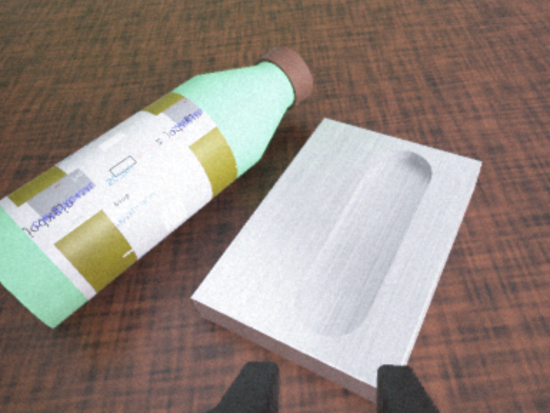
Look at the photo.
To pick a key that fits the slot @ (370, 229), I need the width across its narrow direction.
1.1 inches.
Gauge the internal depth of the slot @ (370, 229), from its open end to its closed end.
0.2 inches.
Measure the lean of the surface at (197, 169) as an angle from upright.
21 deg.
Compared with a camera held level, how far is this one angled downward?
50 deg.
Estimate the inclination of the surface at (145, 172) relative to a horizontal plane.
42 deg.
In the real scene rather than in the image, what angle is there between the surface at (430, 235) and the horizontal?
0 deg.
